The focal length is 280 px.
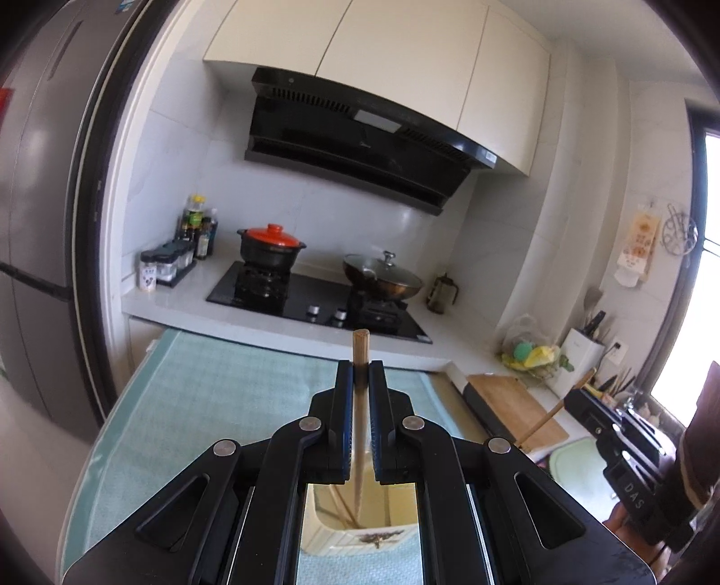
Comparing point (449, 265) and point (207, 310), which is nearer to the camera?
point (207, 310)

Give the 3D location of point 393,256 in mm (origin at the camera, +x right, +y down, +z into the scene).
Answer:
(132, -152, 1021)

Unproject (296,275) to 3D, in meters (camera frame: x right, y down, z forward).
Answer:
(-0.262, -0.095, 1.172)

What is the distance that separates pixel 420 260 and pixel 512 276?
50.2 cm

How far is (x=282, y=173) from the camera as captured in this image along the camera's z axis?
1.069m

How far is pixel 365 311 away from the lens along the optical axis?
979mm

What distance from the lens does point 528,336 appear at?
894mm

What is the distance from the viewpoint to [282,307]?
2.758ft

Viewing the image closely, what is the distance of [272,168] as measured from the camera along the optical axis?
105.0 centimetres

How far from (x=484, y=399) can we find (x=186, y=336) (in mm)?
812

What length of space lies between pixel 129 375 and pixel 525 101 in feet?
5.714

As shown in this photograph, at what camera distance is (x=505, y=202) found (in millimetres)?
1020

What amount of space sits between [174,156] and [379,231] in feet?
3.002

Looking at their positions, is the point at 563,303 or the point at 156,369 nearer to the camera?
the point at 156,369

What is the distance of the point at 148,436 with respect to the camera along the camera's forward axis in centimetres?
33.1

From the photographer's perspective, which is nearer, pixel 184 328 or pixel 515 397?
pixel 184 328

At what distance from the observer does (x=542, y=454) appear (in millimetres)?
468

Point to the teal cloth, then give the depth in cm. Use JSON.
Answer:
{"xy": [216, 396], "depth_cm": 49.3}

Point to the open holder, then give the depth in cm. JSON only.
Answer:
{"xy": [360, 536], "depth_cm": 23.3}
